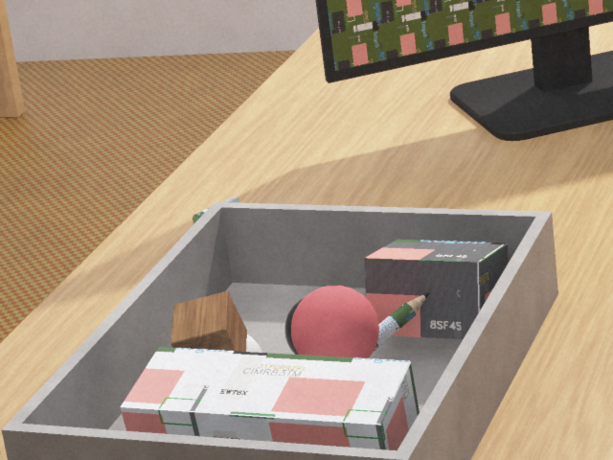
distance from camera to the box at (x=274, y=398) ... 5 ft.
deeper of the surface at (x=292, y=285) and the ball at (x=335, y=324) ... The surface at (x=292, y=285).
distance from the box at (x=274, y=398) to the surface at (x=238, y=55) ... 10 ft.
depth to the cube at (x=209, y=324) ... 5 ft.
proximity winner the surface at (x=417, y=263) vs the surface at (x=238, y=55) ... The surface at (x=417, y=263).
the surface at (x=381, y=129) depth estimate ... 7 ft.
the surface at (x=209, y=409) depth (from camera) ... 5 ft.
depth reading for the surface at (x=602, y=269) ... 6 ft.
